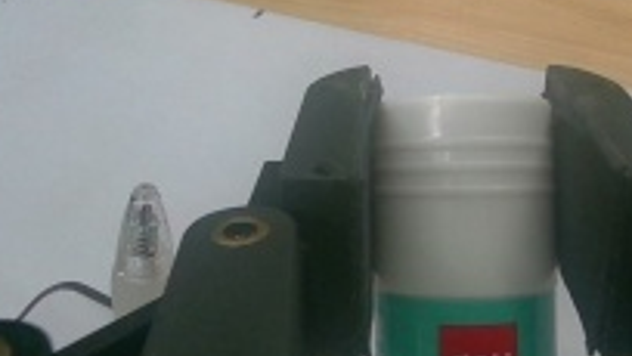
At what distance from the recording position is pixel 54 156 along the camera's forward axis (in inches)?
13.73

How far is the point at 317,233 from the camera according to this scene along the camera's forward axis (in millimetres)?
79

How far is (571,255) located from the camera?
0.283ft

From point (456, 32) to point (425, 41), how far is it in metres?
0.018

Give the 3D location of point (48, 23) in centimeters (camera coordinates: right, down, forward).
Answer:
(-16.0, -9.5, 42.8)

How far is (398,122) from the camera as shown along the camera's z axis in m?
0.091

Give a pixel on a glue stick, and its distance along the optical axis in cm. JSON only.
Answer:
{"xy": [463, 283], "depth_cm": 8.5}

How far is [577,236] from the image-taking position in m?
0.084

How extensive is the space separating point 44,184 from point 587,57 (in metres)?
0.270

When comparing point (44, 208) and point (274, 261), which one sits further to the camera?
point (44, 208)

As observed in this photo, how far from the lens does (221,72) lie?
358 mm

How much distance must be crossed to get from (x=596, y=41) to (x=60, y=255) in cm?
27.2

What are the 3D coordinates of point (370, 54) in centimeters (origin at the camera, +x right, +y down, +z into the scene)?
(2.8, -6.3, 33.6)

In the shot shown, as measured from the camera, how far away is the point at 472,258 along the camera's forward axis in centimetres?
8.5

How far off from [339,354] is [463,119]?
0.034 meters

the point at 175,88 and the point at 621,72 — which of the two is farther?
the point at 175,88

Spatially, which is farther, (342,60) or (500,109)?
(342,60)

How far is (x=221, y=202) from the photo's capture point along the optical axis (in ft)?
0.983
